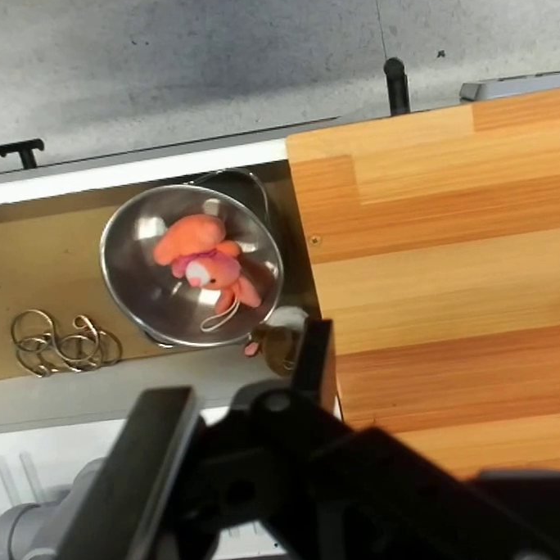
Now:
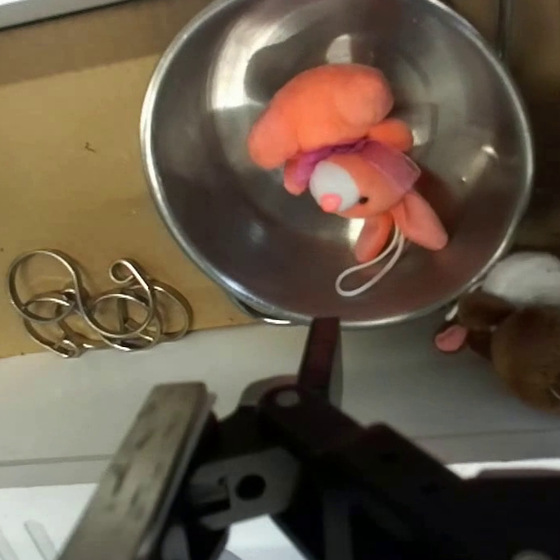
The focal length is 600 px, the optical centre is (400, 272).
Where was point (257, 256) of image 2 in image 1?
[158, 311]
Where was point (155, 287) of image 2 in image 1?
[100, 332]
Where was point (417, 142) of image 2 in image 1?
[248, 250]
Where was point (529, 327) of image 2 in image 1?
[277, 337]
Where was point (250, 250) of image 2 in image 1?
[154, 307]
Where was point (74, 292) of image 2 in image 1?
[50, 335]
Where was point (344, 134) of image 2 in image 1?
[202, 248]
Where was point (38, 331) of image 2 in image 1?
[24, 360]
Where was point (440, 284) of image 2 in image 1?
[250, 323]
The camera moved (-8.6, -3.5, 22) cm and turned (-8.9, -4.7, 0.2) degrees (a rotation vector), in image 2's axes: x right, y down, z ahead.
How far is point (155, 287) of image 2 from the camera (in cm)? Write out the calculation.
Same point in image 1: (100, 332)
Lens distortion: small
With the camera's turn undone = (100, 332) rotated by (8.9, 4.7, -0.2) degrees = (160, 239)
Parallax in y = 239 − 287 = -48 px
Pixels from centre = 239 − 272 = -33 px
Depth = (focal length × move down − pixels from centre × move ahead) / parallax = (600 × (-3.5) − (-33) × 22) / (-48) = (-2100 − (-726)) / (-48) = -1374 / (-48) = 28.6 cm
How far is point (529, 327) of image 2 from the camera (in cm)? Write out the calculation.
Same point in image 1: (277, 337)
Lens distortion: small
With the camera's turn undone = (277, 337) rotated by (8.9, 4.7, -0.2) degrees = (328, 244)
Parallax in x = 328 − 529 = -201 px
Pixels from centre = 328 − 400 = -72 px
Depth = (focal length × move right − pixels from centre × move ahead) / parallax = (600 × (-8.6) − (-72) × 22) / (-201) = (-5160 − (-1584)) / (-201) = -3576 / (-201) = 17.8 cm
